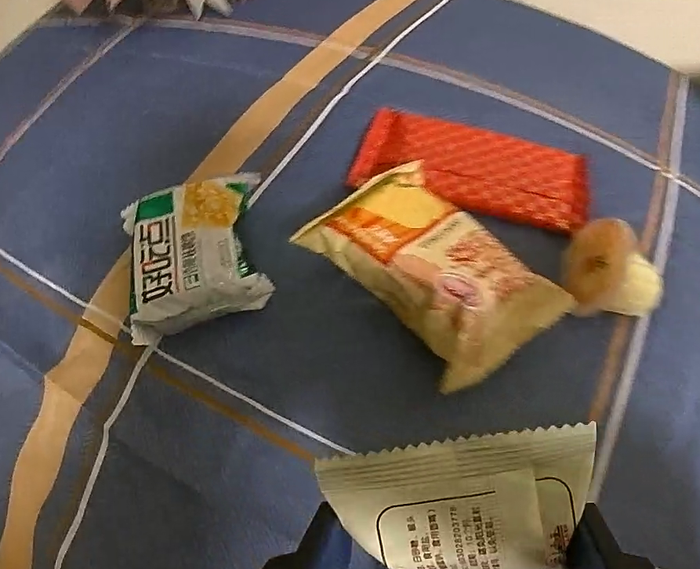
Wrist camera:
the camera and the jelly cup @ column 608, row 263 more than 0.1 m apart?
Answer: yes
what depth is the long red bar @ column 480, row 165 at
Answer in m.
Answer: ~0.23 m
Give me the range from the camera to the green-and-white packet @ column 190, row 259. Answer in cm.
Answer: ~19 cm
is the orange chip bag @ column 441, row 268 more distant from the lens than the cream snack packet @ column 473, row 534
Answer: yes
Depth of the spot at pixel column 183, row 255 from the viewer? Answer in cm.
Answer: ~20 cm
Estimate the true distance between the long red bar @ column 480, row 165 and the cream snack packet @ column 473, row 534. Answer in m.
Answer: ~0.19 m
